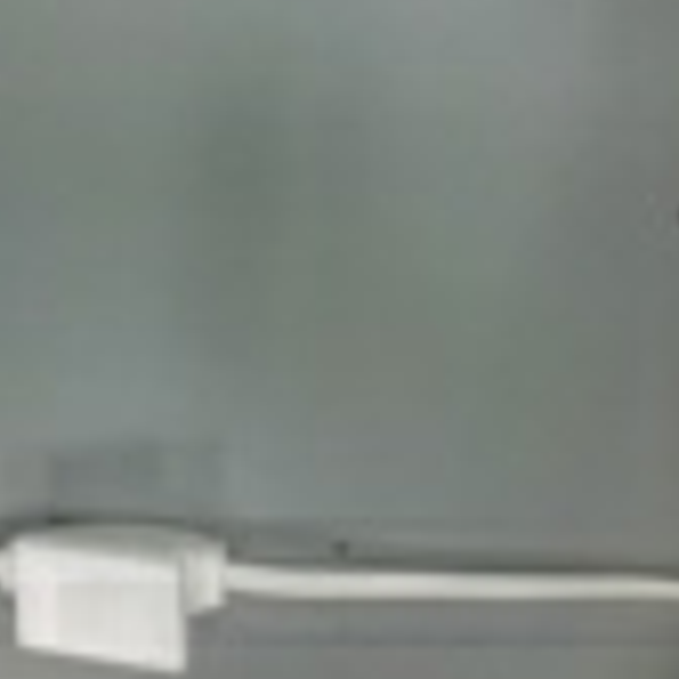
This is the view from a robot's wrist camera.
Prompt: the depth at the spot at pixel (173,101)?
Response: 11.4 in

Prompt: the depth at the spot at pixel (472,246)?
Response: 11.9 in

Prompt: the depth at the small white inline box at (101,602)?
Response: 12.0 in

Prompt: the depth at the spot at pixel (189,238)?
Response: 11.8 in

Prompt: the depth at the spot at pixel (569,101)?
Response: 11.4 in

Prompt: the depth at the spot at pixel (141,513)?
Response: 12.7 in

